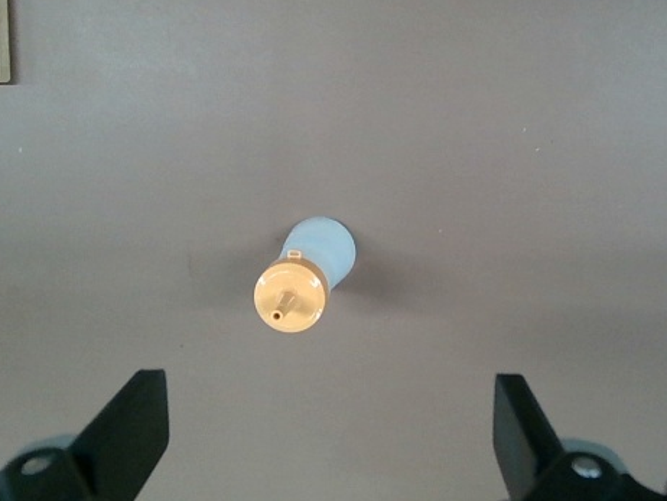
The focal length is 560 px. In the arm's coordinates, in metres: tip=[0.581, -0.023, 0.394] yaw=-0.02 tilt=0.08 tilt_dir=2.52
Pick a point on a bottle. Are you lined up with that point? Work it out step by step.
Bottle: pixel (301, 282)
Going straight down, the gripper lands at: (383, 213)
Gap right in the image ≈ -0.054 m
Gap up in the image ≈ -0.029 m
Image right, in the arm's axes = (cos(yaw), sin(yaw)) = (cos(-0.02), sin(-0.02)) = (1.000, -0.020)
Image up, in the arm's axes = (-sin(yaw), cos(yaw)) = (0.020, 1.000)
Move = gap right * image right + gap up * image up = -0.054 * (1.000, -0.020) + (-0.029) * (0.020, 1.000) = (-0.055, -0.028) m
Target = tip + move = (0.581, -0.023) + (-0.055, -0.028) = (0.526, -0.051) m
Distance to move = sqrt((-0.055)^2 + (-0.028)^2) = 0.062 m
Lined up (within 0.02 m)? 0.062 >= 0.02, so no
